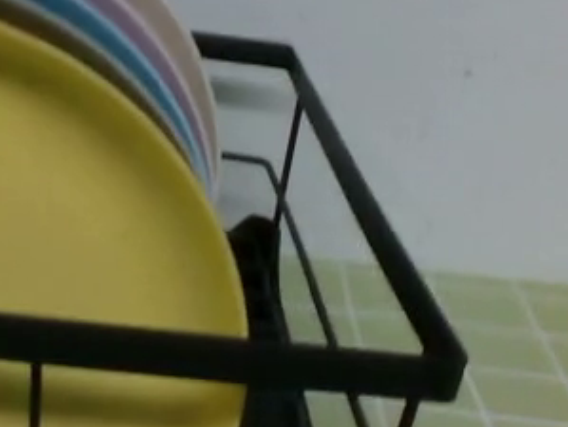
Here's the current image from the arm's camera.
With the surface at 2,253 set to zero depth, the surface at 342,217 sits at 12.5 inches.
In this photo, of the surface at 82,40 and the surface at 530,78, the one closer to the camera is the surface at 82,40.
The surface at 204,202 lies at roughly 12.0 inches from the camera.
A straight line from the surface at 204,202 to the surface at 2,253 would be 2.2 inches long.
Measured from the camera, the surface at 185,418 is 12.1 inches away.
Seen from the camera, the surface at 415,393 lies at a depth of 10.7 inches.
